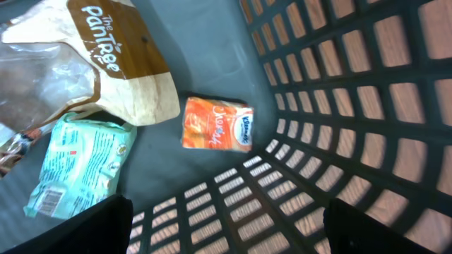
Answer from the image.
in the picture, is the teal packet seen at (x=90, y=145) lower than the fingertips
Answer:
no
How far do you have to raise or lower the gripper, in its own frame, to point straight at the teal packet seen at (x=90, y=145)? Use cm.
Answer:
down by 3.9
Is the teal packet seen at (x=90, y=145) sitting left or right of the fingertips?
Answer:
left
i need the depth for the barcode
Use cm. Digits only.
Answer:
22.1
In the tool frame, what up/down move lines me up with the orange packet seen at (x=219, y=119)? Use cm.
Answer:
down by 2.5
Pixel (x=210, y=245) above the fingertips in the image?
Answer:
no
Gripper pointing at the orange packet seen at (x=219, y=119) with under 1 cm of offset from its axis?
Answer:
no
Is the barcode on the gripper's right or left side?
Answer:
left
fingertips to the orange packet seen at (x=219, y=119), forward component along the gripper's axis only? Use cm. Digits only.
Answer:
14.7
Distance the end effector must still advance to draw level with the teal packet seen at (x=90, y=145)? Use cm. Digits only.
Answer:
11.6
